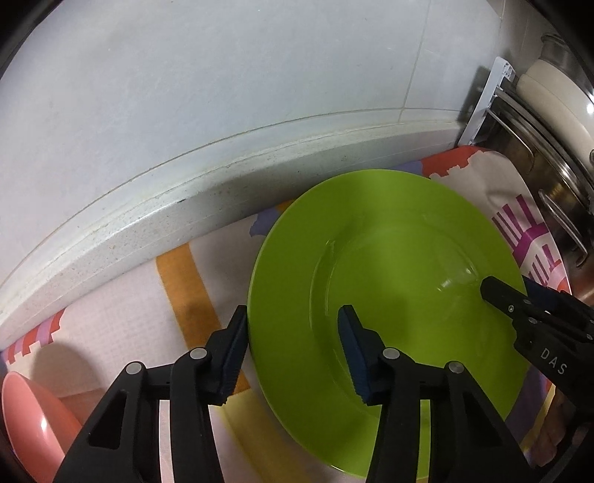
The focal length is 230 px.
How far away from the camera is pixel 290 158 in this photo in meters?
0.137

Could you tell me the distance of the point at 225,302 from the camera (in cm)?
12.5

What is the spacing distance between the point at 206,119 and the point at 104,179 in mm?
67

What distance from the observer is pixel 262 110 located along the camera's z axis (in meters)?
0.114

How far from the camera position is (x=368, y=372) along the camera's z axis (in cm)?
7.1

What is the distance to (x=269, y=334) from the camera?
105mm

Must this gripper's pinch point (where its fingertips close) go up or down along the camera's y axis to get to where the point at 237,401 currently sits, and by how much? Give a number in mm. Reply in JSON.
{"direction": "down", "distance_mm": 45}

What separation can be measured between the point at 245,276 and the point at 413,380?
0.340ft

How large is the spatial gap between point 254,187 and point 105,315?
0.437 feet

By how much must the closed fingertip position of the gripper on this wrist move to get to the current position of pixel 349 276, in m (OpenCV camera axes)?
(0.034, -0.020, 0.006)

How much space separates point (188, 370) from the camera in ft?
0.219

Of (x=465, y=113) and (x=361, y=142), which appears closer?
(x=361, y=142)

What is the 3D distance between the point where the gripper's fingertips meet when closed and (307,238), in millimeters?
44

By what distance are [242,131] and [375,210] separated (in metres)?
0.102

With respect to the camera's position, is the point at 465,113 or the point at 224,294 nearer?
the point at 224,294

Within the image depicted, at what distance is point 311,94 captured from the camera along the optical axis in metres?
0.118

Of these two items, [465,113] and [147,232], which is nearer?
[147,232]

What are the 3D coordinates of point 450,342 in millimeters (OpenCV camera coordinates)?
(105, 60, 119)

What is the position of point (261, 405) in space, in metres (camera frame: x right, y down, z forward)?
(-0.018, 0.081, 0.101)

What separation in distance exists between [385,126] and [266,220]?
0.130 meters

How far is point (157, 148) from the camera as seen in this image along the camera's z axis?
0.319 feet

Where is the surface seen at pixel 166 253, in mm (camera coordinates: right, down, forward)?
(-82, 0, 131)

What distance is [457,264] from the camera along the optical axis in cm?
14.3

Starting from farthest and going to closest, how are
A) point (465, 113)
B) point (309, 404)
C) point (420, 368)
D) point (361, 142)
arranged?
1. point (465, 113)
2. point (361, 142)
3. point (309, 404)
4. point (420, 368)

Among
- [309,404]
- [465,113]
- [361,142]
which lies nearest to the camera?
[309,404]

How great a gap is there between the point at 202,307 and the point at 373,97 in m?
0.190

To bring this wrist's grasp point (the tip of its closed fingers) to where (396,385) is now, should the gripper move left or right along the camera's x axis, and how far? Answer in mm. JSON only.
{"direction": "right", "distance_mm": 34}
